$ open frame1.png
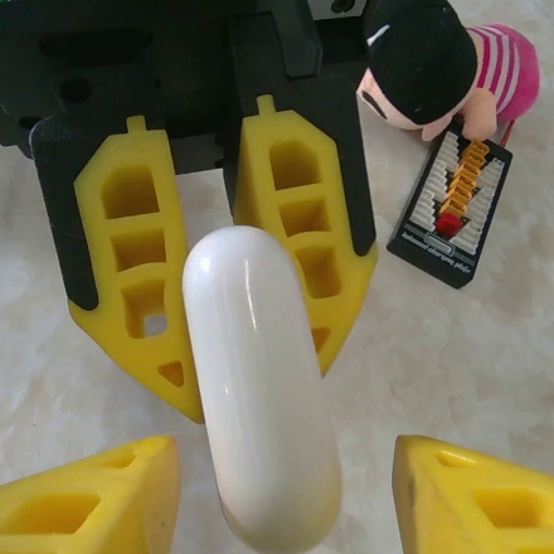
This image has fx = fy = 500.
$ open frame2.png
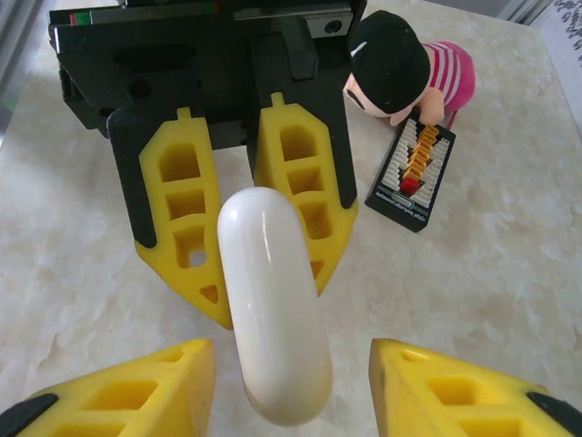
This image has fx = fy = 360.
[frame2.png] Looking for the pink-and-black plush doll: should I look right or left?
right

